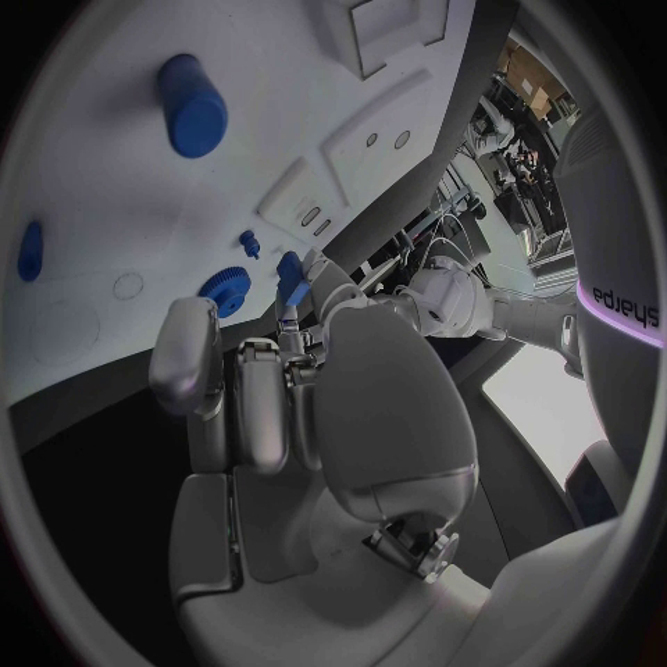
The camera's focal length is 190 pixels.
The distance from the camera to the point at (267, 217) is 0.140 m.
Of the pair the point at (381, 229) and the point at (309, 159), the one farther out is the point at (381, 229).
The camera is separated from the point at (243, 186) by 0.104 m.
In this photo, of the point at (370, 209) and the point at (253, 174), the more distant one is the point at (370, 209).
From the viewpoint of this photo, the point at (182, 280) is 0.126 m away.
